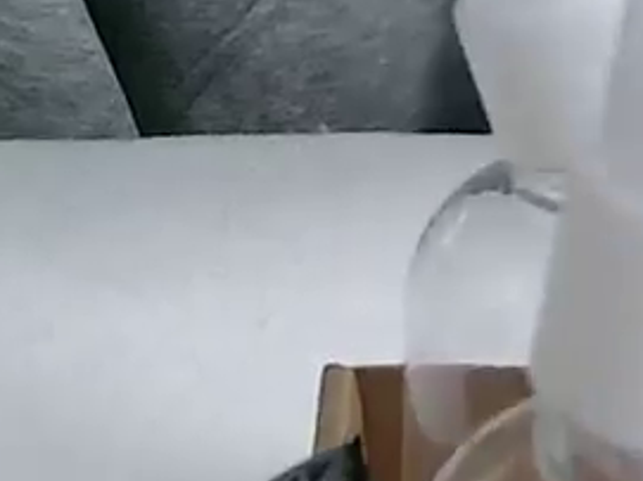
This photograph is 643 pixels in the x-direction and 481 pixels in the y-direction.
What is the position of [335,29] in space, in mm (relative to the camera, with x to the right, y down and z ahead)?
(5, -73, 372)

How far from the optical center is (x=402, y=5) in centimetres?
36.6

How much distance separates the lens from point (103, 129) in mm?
393

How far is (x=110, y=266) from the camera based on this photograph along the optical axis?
318 millimetres

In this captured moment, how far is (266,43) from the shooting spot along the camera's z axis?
1.248ft

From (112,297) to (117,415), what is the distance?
4.7 cm

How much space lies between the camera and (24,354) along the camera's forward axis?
0.29 m

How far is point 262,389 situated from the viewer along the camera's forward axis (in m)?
0.27

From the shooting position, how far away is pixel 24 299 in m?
0.31

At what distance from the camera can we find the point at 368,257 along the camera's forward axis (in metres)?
0.32

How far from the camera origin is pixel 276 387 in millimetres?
274

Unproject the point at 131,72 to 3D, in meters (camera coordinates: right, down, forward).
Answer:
(-0.067, -0.060, 0.398)

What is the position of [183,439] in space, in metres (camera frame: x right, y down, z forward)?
(-0.033, 0.048, 0.261)
